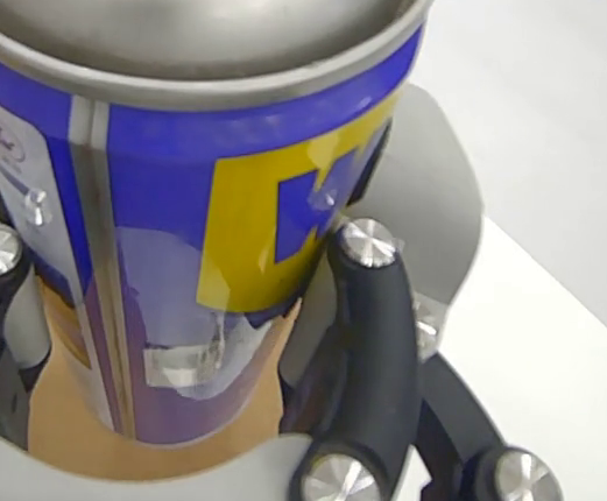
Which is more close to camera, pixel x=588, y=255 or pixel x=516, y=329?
Pixel x=516, y=329, I think.
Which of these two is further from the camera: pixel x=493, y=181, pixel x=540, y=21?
Pixel x=540, y=21.
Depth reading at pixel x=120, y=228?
About 2.9 in from the camera.
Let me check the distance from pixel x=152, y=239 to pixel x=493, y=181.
I'd say 55.8 in.
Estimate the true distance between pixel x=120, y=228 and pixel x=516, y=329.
Around 19.1 in.
